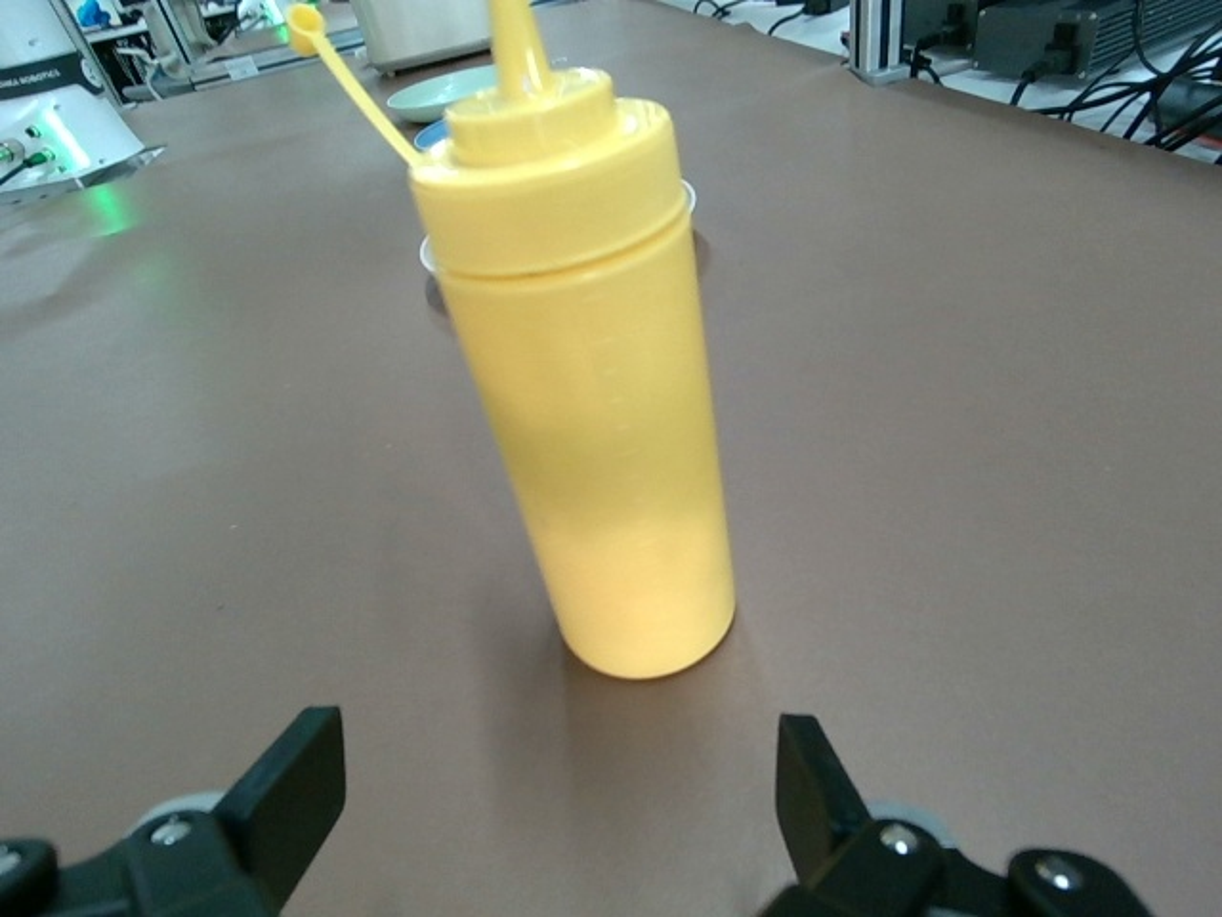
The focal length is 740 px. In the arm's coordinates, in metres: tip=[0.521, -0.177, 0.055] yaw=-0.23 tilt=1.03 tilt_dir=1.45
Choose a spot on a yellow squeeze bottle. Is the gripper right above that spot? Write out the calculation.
Yellow squeeze bottle: at (548, 199)
Spot straight below the gripper: (616, 848)
Gap right in the picture: about 0.017 m (measured parallel to the ground, though from here the point appears left of the landing spot)
Gap up in the picture: about 0.053 m
Picture right, in the arm's axes = (cos(yaw), sin(yaw)) = (cos(-0.23), sin(-0.23)) = (0.974, -0.228)
Picture up, in the arm's axes = (-sin(yaw), cos(yaw)) = (0.228, 0.974)
Move = gap right * picture right + gap up * picture up = 0.017 * (0.974, -0.228) + 0.053 * (0.228, 0.974) = (0.029, 0.048) m
Goal = tip + move = (0.521, -0.177) + (0.029, 0.048) = (0.550, -0.129) m
Distance to move = sqrt(0.029^2 + 0.048^2) = 0.056 m
Lined up (within 0.02 m)? 0.056 >= 0.02, so no
